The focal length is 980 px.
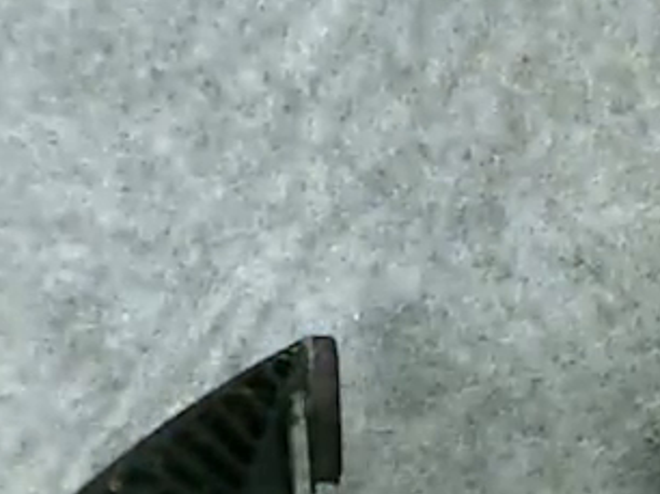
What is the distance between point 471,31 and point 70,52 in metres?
0.054

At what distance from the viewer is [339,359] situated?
137 millimetres

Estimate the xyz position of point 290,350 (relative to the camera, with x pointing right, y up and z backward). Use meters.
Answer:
(-0.005, -0.014, -0.132)

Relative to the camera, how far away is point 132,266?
136 millimetres

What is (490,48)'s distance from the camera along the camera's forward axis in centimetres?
13.3

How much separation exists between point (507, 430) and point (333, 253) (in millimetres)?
35

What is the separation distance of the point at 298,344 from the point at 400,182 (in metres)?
0.026

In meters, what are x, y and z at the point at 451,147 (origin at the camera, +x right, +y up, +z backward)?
(0.017, 0.014, -0.134)

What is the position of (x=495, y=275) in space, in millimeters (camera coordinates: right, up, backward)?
(23, -4, -136)

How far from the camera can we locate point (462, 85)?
133 millimetres

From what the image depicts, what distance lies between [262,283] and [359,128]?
0.025 metres

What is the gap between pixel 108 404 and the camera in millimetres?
138

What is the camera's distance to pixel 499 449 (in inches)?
5.46

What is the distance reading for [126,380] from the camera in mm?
137

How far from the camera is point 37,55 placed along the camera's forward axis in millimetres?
133

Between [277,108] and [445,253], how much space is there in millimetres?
31

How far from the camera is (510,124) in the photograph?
5.27 inches
